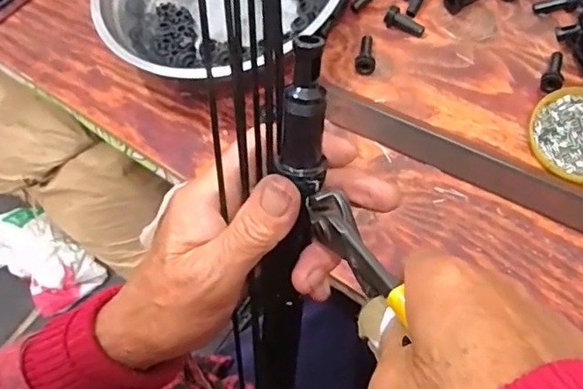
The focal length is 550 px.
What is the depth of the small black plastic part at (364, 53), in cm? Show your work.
Endpoints: (365, 35), (365, 76)
Physical span: about 3.7 cm
Span in the image = 76 - 35 = 41 px
Distance from the camera = focal length * physical span / span in the image = 550 * 3.7 / 41 = 49.6 cm
